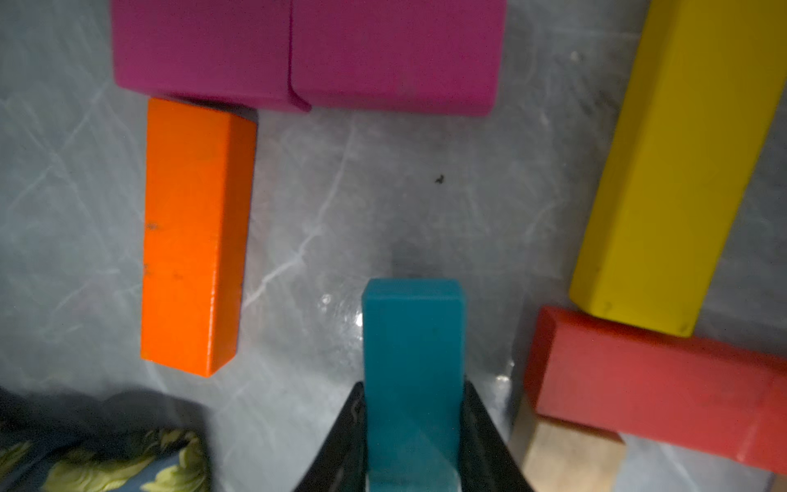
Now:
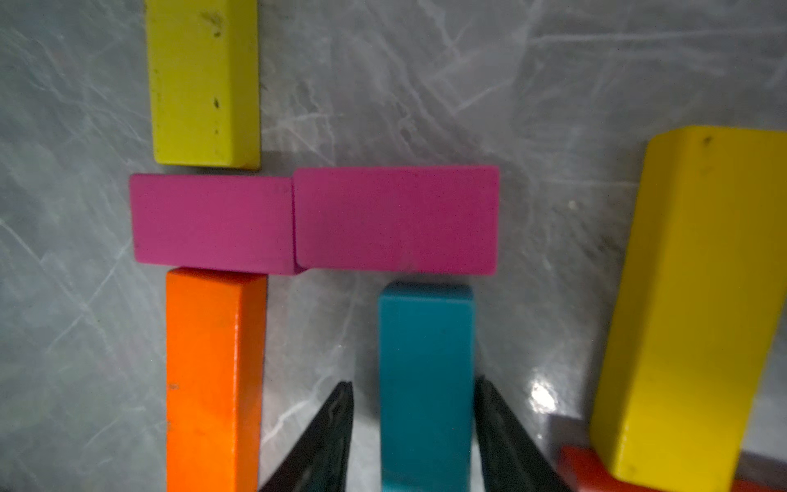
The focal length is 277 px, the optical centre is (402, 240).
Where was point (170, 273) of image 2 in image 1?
[152, 99]
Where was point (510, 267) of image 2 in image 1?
[507, 120]
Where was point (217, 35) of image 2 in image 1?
out of view
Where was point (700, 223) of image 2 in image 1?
[697, 51]
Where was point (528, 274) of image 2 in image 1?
[524, 128]
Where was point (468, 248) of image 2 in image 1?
[470, 72]
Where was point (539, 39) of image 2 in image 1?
out of view
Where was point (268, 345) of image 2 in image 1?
[254, 203]
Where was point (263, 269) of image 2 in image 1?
[255, 96]
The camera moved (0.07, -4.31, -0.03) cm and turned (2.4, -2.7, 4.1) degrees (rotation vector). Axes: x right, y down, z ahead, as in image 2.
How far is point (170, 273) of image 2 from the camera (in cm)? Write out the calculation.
Same point in image 1: (152, 99)
Lens distortion: small, but non-square pixels can throw off triangulation
Estimated depth ≈ 9.3 cm
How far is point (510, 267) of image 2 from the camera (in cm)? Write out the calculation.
Same point in image 1: (507, 120)
Lens distortion: small, but non-square pixels can throw off triangulation
Estimated depth ≈ 9.0 cm
